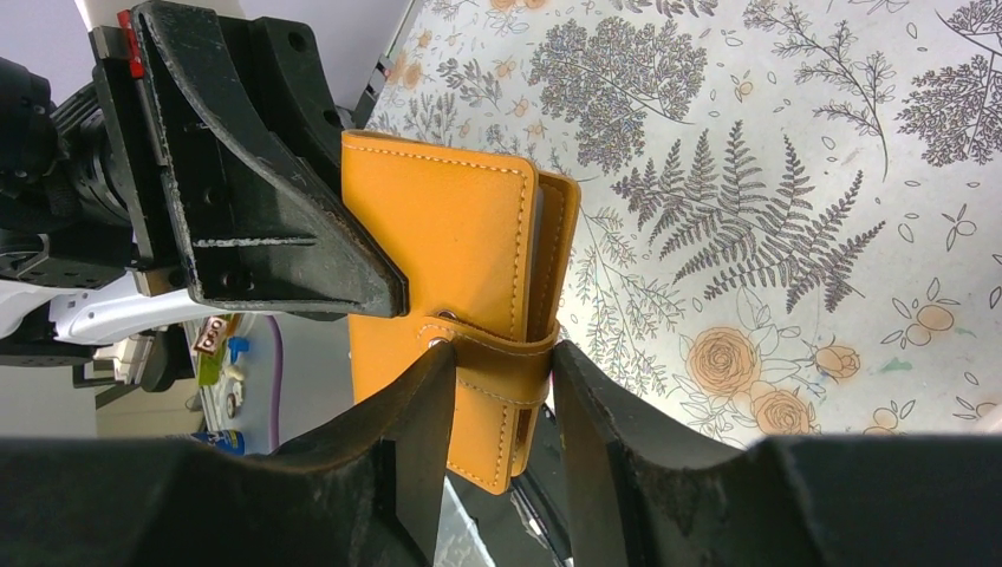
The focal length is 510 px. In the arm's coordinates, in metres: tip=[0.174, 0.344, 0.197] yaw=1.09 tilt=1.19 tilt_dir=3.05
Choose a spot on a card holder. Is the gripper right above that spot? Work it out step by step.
Card holder: at (464, 213)
Going straight down, the gripper lands at: (741, 360)
Offset right in the picture ≈ 0.004 m
Offset up in the picture ≈ 0.037 m
Picture right, in the arm's axes = (cos(yaw), sin(yaw)) = (cos(1.09), sin(1.09)) = (0.462, 0.887)
Picture up, in the arm's axes = (-sin(yaw), cos(yaw)) = (-0.887, 0.462)
Move = offset right × picture right + offset up × picture up = 0.004 × (0.462, 0.887) + 0.037 × (-0.887, 0.462) = (-0.031, 0.021) m
Goal = tip + move = (0.174, 0.344) + (-0.031, 0.021) = (0.143, 0.365) m
Distance to move = √((-0.031)² + 0.021²) = 0.037 m
Lined up (within 0.02 m)? 0.037 ≥ 0.02, so no
